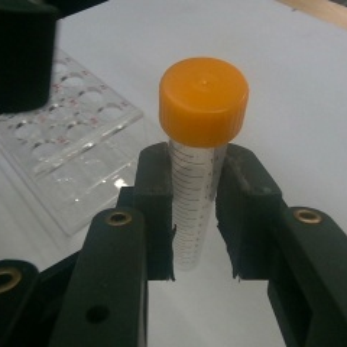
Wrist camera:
(1) Which is nearer to us in this shot, the point at (32, 219) or the orange cap at (206, 99)?
A: the orange cap at (206, 99)
B: the point at (32, 219)
Solution: A
(2) Q: distance between the orange cap at (206, 99) and the point at (84, 115)?
A: 15.8 cm
B: 9.4 cm
Solution: A
(3) What's the z-distance of the point at (84, 115) from the camera?
A: 12.8 cm
B: 33.5 cm
C: 54.2 cm
D: 20.7 cm
Solution: D
(4) Tell me which of the point at (307, 119) and the point at (269, 263) sits nearer to the lens.
A: the point at (269, 263)
B: the point at (307, 119)
Solution: A
(5) distance from camera to the point at (178, 175)?
A: 8.6 cm
B: 17.4 cm
Solution: A
(6) How much distance separates the camera from the point at (139, 104)?
A: 15.6 cm
B: 31.6 cm
Solution: B
(7) Not the pixel distance, the real one: how far is the point at (307, 119) from the point at (178, 175)?
A: 25.4 cm
B: 6.2 cm
C: 15.8 cm
D: 9.9 cm
Solution: A
(8) please estimate depth for the point at (268, 255)
A: 8.1 cm
B: 2.4 cm
C: 4.4 cm
Solution: A
